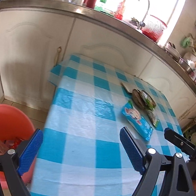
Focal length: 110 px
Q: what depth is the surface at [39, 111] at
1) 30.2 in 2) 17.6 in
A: 1
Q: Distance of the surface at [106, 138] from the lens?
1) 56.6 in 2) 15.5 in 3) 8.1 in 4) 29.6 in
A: 3
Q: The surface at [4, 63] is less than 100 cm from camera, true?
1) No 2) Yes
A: 2
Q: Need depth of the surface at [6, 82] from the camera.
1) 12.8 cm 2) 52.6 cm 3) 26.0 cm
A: 2
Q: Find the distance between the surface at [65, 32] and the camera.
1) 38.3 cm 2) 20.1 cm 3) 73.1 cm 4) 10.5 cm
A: 1
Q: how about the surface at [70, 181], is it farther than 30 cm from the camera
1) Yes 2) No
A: 2
